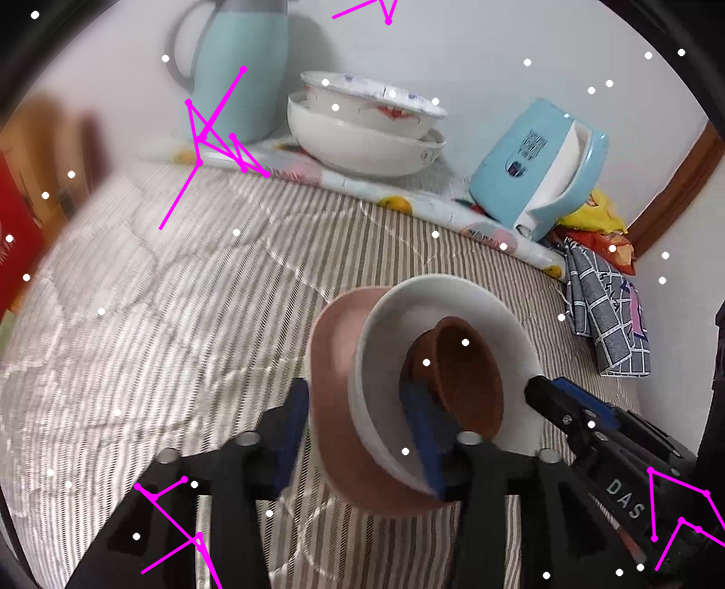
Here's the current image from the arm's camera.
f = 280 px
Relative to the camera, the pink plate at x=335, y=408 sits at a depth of 5.3 inches.
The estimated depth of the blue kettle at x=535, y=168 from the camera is 10.3 inches.
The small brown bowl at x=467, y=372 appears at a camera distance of 5.8 inches.
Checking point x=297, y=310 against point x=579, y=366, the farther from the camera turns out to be point x=579, y=366.
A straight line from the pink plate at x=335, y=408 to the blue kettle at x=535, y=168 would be 13.9 inches long.
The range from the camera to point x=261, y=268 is 8.4 inches.
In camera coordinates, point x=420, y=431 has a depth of 3.4 inches.
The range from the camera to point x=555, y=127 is 8.6 inches.
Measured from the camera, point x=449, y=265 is 10.8 inches away.
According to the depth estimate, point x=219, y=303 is 7.4 inches from the camera.
